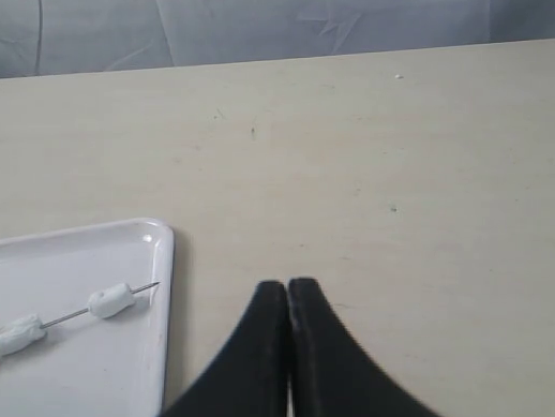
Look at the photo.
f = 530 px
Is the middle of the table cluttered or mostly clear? Mostly clear
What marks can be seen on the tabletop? A few small dark specks
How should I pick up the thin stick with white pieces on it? Grip it gently by one of the white pieces and keep clear of the thin end that sticks out.
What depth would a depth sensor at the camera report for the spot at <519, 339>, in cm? Roughly 31.6 centimetres.
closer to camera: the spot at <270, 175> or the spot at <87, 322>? The spot at <87, 322> is nearer the lens.
